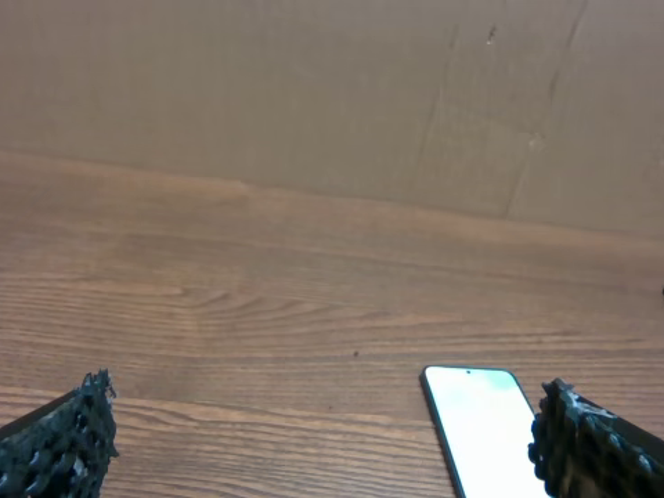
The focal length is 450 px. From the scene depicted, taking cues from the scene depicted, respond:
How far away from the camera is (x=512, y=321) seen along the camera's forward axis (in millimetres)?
430

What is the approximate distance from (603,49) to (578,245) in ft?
0.815

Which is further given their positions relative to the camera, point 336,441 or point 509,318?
point 509,318

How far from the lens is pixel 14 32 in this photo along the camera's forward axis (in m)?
0.516

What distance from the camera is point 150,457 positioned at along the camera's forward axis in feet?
0.834

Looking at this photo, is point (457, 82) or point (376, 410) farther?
point (457, 82)

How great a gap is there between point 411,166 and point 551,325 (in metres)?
0.280

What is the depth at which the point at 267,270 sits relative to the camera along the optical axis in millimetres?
439

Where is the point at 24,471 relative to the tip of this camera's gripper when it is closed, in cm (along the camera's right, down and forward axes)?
(-4.6, 0.0, -2.7)

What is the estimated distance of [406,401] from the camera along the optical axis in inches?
12.67

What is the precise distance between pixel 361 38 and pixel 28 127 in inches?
17.16

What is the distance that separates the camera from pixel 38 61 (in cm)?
53.2

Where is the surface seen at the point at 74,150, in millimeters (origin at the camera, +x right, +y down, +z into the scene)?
(-338, -130, 585)

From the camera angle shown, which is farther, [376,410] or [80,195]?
[80,195]

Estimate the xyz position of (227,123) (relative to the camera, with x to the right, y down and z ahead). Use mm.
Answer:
(-134, -161, 576)

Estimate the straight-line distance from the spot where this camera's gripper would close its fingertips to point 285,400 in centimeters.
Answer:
22.4

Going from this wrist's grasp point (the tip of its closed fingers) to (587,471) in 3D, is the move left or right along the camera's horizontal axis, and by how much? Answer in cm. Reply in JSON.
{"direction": "right", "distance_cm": 4.7}

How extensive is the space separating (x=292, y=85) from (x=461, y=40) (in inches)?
8.32

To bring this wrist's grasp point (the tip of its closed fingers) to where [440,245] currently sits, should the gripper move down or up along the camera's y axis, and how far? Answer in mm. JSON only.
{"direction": "up", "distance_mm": 38}

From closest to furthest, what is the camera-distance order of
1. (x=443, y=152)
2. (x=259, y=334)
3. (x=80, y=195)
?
1. (x=259, y=334)
2. (x=80, y=195)
3. (x=443, y=152)

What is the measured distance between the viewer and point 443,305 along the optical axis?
1.426 ft

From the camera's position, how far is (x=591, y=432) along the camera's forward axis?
78 mm

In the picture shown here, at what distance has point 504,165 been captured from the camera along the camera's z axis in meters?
0.619

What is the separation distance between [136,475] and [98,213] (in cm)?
31.7

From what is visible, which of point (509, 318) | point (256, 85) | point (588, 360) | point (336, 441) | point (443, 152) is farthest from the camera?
point (443, 152)

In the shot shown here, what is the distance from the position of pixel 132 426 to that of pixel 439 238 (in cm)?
40.4

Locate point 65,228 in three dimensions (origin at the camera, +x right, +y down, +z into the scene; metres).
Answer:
(-0.265, -0.020, 0.444)
